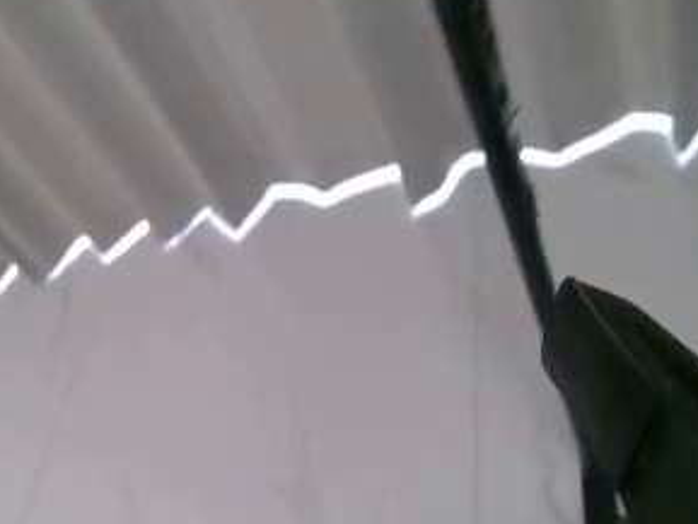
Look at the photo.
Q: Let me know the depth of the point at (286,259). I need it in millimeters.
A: Approximately 1588 mm.
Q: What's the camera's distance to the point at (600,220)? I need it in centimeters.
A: Approximately 139.8 cm.
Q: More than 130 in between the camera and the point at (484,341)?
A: No.
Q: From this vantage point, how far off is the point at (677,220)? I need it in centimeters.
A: Approximately 134.9 cm.
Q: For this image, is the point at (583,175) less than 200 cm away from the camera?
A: Yes.
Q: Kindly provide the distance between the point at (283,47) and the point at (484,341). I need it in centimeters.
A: Approximately 60.1 cm.
